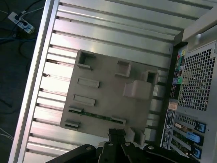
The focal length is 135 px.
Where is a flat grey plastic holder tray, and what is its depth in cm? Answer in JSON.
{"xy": [102, 76], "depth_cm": 34.8}
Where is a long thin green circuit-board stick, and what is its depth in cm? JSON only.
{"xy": [96, 116], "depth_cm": 34.0}
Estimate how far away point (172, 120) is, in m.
0.338
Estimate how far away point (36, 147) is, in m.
0.345
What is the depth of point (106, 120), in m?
0.342
